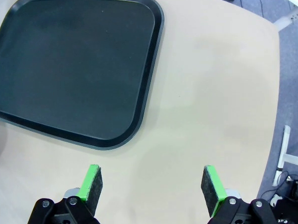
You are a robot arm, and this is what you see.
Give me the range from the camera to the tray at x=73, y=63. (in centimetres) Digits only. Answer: 27.3
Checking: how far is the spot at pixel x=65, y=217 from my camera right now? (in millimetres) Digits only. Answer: 80
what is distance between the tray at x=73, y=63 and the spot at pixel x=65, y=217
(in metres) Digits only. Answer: 0.251
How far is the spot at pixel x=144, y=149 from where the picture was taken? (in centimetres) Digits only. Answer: 27.5
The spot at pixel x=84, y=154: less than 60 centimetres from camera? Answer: yes
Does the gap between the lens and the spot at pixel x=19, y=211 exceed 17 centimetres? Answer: yes
